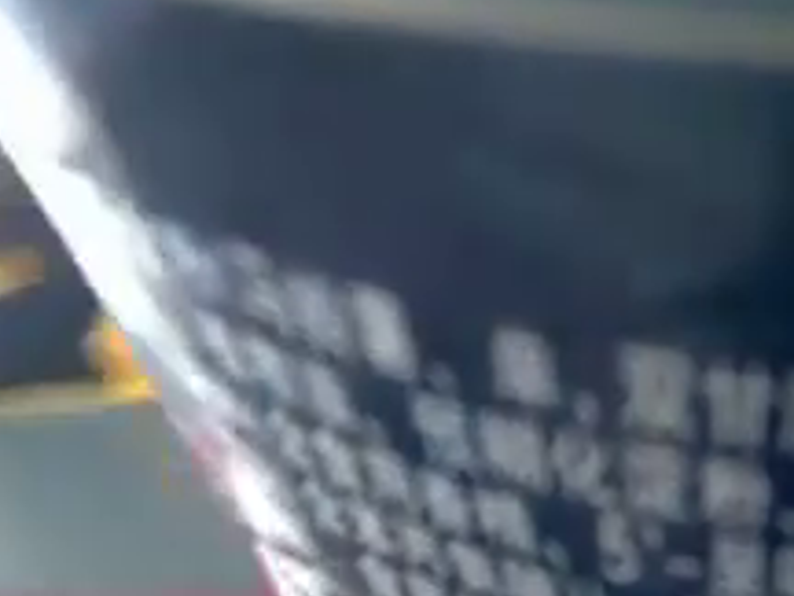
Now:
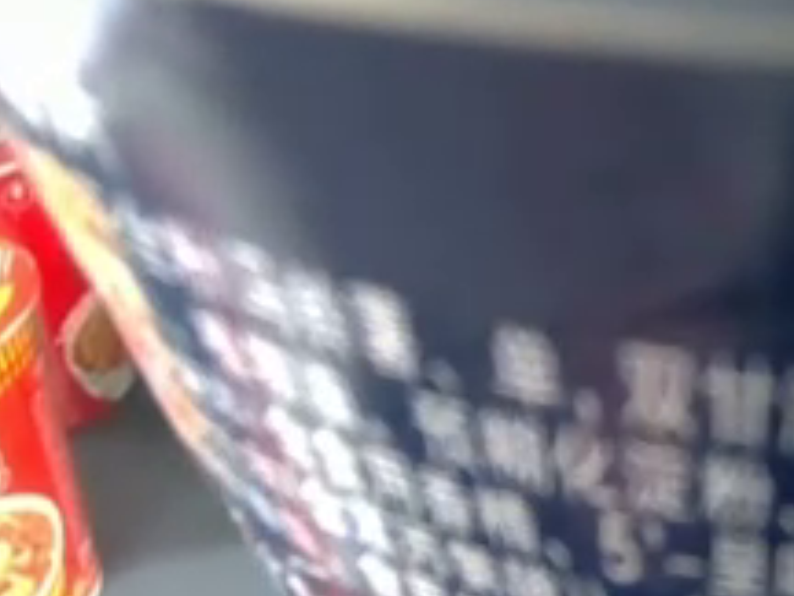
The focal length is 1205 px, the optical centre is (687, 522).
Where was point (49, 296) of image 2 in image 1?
hidden
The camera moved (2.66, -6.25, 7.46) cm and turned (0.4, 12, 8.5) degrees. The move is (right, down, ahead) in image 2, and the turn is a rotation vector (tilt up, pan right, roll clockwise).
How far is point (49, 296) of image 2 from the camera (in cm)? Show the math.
Match in image 1: hidden, so can't triangulate
Depth ≈ 40.8 cm
